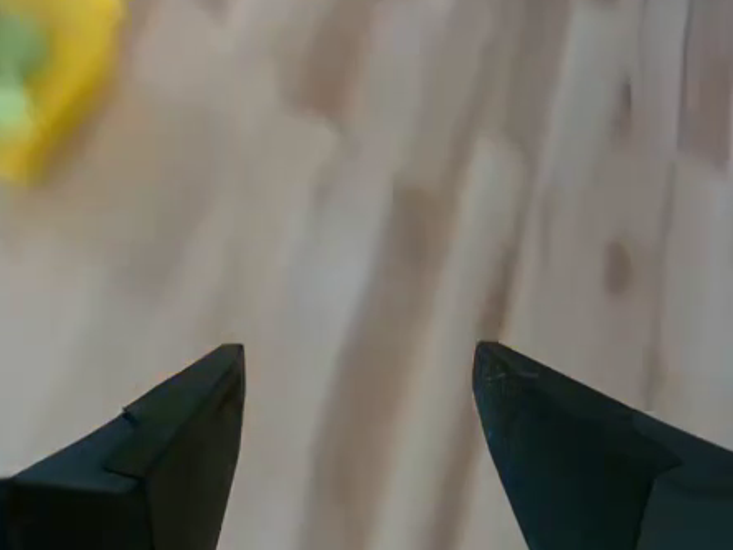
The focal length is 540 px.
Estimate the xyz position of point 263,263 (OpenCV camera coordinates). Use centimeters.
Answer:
(-5.9, -0.7, 30.1)

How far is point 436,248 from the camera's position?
1.080 ft

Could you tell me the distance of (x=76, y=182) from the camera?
0.945 ft

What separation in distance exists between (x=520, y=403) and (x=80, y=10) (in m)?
0.314

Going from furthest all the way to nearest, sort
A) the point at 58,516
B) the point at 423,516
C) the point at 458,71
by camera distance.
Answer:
the point at 458,71 → the point at 423,516 → the point at 58,516

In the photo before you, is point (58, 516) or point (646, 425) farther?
point (646, 425)

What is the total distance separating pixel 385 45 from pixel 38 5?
8.40 inches

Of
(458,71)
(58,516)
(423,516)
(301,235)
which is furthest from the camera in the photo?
(458,71)

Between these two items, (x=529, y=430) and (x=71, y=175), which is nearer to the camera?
(x=529, y=430)

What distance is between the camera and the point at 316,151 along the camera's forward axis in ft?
1.081

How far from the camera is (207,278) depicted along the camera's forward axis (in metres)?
0.291

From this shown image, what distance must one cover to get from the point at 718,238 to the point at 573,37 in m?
0.175

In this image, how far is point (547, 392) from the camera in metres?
0.084

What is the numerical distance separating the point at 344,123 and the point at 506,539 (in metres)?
0.257

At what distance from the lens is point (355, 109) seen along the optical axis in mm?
345

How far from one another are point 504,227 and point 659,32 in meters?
0.223

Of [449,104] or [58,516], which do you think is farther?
[449,104]

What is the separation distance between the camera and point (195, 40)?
1.090 feet

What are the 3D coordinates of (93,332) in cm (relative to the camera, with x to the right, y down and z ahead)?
(-14.4, 3.0, 26.8)

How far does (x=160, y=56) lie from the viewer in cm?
32.3

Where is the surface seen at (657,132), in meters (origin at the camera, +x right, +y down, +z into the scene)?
(0.205, -0.101, 0.397)

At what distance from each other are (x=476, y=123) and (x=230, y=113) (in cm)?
16.1

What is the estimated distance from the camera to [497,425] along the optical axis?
97mm
